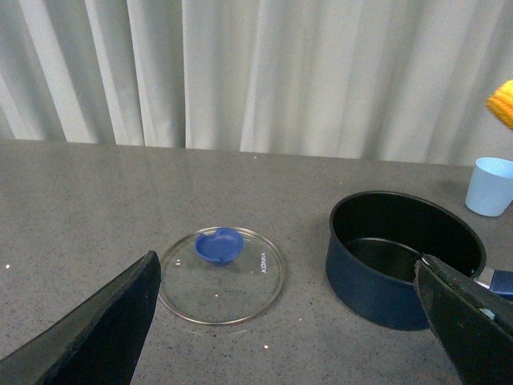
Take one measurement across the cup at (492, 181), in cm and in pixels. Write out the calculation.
Actual size ≈ 10.1 cm
Edges: (485, 215), (498, 158)
Size in the image = √((498 − 485)² + (215 − 158)²) = 58 px
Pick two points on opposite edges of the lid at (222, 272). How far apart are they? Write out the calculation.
Actual size ≈ 11.7 cm
Edges: (220, 324), (224, 227)
Size in the image = √((224 − 220)² + (324 − 227)²) = 97 px
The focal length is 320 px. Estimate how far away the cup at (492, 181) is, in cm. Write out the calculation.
Depth = focal length × actual size / size in the image = 320 × 10.1 / 58 = 55.7 cm
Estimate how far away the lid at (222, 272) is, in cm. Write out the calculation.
Depth = focal length × actual size / size in the image = 320 × 11.7 / 97 = 38.6 cm
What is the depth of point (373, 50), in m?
0.59
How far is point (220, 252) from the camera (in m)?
0.39
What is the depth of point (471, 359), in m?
0.08
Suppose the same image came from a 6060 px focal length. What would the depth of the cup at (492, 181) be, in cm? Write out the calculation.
Depth = focal length × actual size / size in the image = 6060 × 10.1 / 58 = 1055.3 cm
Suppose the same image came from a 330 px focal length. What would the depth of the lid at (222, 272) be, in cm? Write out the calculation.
Depth = focal length × actual size / size in the image = 330 × 11.7 / 97 = 39.8 cm
